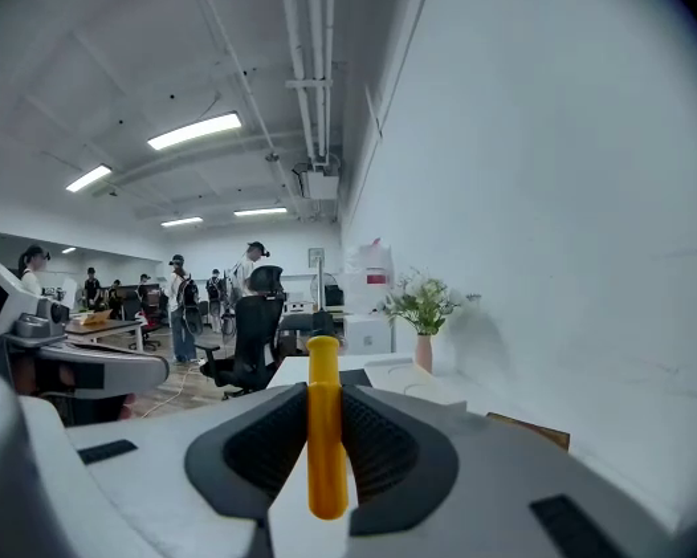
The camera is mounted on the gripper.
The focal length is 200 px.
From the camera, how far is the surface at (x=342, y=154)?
312.3 centimeters
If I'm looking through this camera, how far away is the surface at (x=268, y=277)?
133.6 centimeters
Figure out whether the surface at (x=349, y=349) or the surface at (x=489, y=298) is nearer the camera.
the surface at (x=489, y=298)
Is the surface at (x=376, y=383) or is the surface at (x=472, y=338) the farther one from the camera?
the surface at (x=472, y=338)
